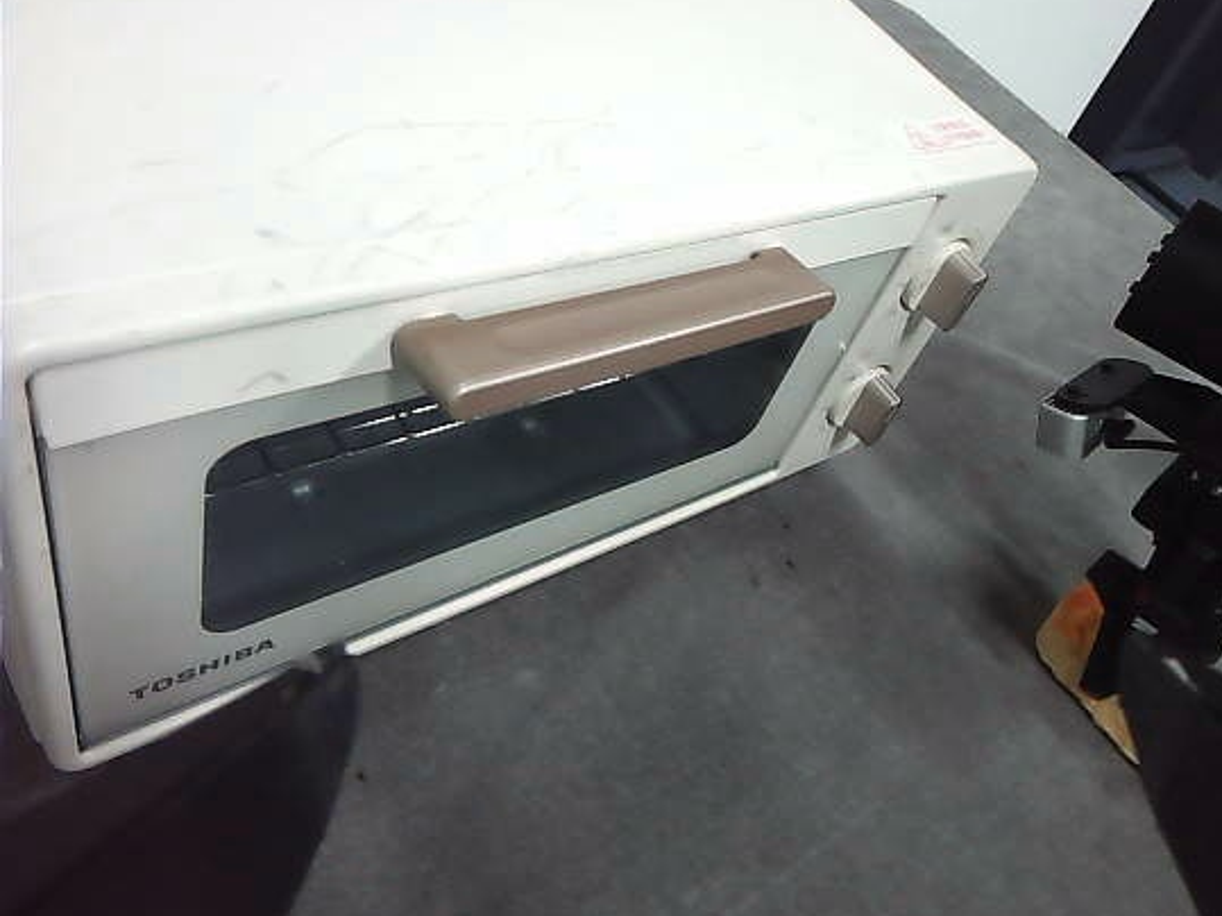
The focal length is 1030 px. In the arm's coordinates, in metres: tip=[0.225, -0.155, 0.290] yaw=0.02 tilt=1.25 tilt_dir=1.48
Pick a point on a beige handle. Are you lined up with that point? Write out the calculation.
Beige handle: pixel (490, 363)
Going straight down, the gripper lands: below the picture
Offset right in the picture ≈ -0.044 m
Offset up in the picture ≈ 0.126 m
Picture right, in the arm's axes = (cos(yaw), sin(yaw)) = (cos(0.02), sin(0.02)) = (1.000, 0.020)
Picture up, in the arm's axes = (-sin(yaw), cos(yaw)) = (-0.020, 1.000)
Move = offset right × picture right + offset up × picture up = -0.044 × (1.000, 0.020) + 0.126 × (-0.020, 1.000) = (-0.047, 0.125) m
New position = tip + move = (0.225, -0.155) + (-0.047, 0.125) = (0.178, -0.030) m
Distance to move = √((-0.047)² + 0.125²) = 0.134 m
Lined up (within 0.02 m)? 0.134 ≥ 0.02, so no
